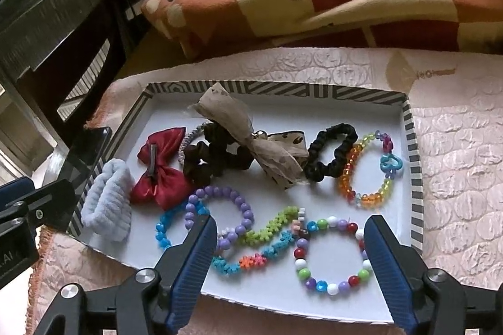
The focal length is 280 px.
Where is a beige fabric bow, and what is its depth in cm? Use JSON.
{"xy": [277, 151], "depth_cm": 24.3}
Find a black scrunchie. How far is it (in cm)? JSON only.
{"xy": [314, 170], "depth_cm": 24.8}
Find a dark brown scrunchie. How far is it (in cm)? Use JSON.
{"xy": [214, 156], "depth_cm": 26.0}
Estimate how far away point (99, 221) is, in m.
0.207
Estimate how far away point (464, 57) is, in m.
0.324
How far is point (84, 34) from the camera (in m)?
0.416
